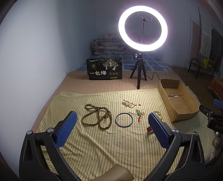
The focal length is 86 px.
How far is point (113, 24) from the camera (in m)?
1.179
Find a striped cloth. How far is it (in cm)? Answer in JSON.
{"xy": [97, 146], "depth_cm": 24.1}
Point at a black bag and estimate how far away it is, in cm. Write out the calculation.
Location: (104, 68)
Edge pixels: (86, 69), (121, 68)
Span in pixels = sqrt((121 - 86)^2 + (69 - 68)^2) = 35 px
Physical span: about 23.5 cm
Distance from the camera = focal length * physical span / span in pixels = 86 * 23.5 / 35 = 57.7 cm
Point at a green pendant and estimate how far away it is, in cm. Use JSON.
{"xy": [137, 112], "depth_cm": 35.2}
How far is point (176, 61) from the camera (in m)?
1.560
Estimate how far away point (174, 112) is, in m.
0.264
